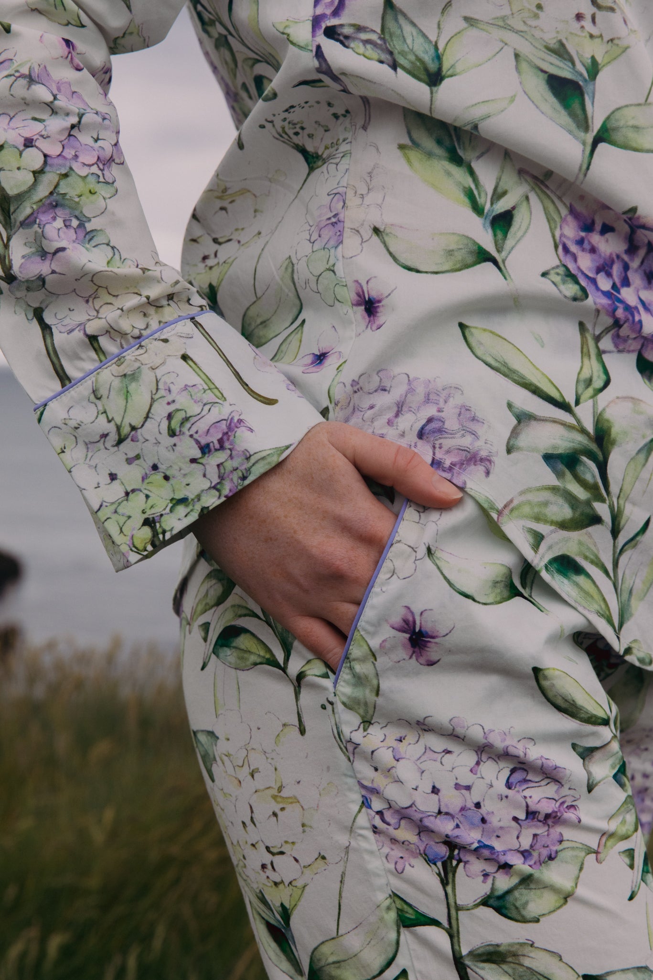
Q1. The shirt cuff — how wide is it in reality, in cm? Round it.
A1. 12 cm

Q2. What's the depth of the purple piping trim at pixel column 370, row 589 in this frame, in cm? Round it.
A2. 57 cm

